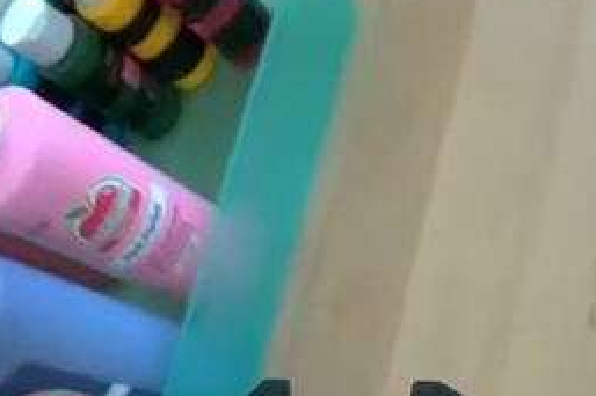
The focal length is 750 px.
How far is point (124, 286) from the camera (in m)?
0.325
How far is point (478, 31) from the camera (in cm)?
33.2
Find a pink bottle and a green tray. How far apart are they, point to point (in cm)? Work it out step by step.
Pink bottle: at (68, 202), depth ~ 26.8 cm
Green tray: at (270, 160), depth ~ 31.8 cm
Offset across the image ~ 7.5 cm
Depth offset = 31.8 - 26.8 = 5.0 cm
Straight-line distance = sqrt(offset across the image**2 + depth offset**2) = sqrt(7.5**2 + 5.0**2) = 9.0 cm
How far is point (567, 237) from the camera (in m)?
0.287
